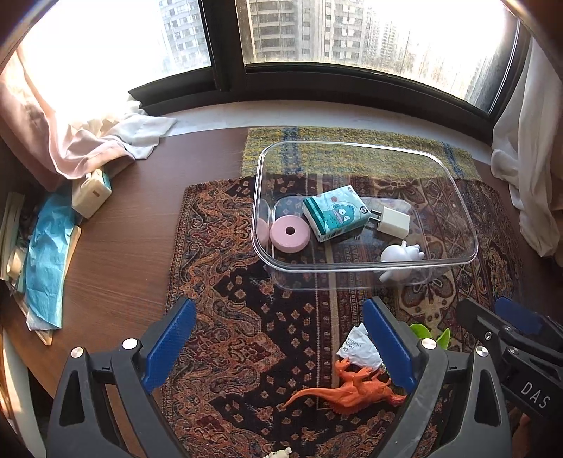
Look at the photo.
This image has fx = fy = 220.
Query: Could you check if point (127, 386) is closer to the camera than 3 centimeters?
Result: no
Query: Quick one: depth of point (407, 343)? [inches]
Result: 2.7
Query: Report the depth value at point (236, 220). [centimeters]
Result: 28.9
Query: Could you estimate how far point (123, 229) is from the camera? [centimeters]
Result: 27.7
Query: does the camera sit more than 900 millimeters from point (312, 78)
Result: no
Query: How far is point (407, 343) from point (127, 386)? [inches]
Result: 4.1
